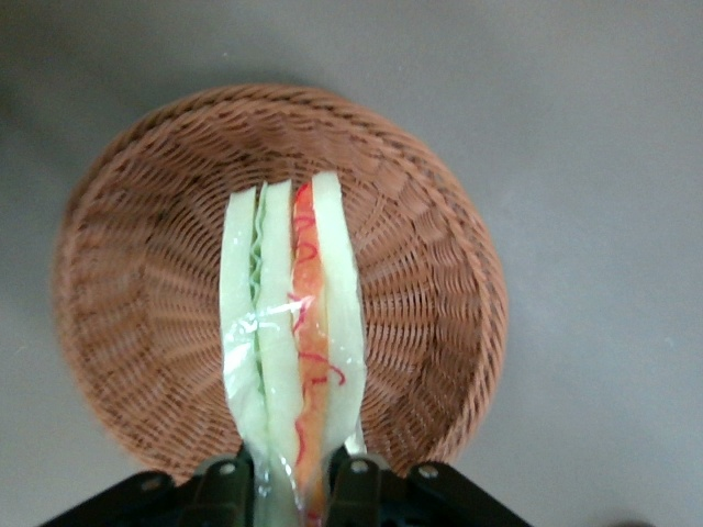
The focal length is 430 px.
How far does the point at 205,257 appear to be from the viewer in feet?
0.994

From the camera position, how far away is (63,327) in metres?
0.283

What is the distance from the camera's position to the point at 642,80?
0.269 metres

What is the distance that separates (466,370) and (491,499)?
7.12 inches

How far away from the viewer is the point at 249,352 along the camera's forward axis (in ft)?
0.412

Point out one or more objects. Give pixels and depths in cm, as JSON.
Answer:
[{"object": "sandwich", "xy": [292, 342], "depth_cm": 12.5}, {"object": "reddish-brown woven basket", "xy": [121, 276], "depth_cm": 29.8}]

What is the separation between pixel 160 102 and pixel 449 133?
7.85 inches

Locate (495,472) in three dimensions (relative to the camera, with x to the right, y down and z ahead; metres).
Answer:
(0.115, 0.165, 0.344)

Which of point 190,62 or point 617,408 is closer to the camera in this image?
point 190,62

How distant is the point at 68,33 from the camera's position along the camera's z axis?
287 millimetres

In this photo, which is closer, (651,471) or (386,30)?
(386,30)

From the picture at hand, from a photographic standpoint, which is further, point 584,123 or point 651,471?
point 651,471

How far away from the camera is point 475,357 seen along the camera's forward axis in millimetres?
265

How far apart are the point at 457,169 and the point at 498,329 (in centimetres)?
11.1

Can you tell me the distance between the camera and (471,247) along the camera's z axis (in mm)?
242

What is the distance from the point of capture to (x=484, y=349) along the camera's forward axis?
0.834 feet

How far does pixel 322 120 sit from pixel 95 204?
0.151m

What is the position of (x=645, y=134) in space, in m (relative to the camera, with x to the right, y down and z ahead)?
(0.190, -0.088, 0.276)
